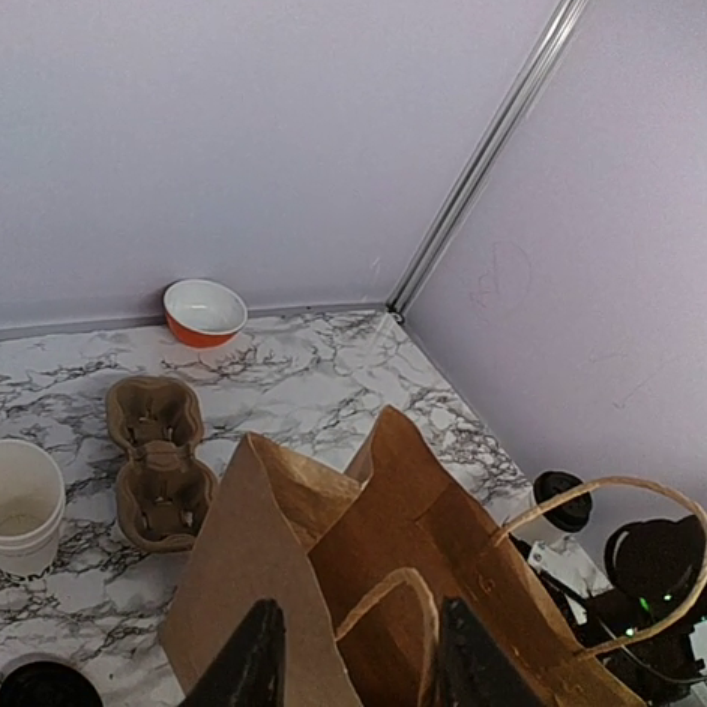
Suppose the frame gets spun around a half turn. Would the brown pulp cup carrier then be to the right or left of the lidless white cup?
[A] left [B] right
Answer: [A] left
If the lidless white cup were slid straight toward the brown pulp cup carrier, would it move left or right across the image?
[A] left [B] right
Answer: [B] right
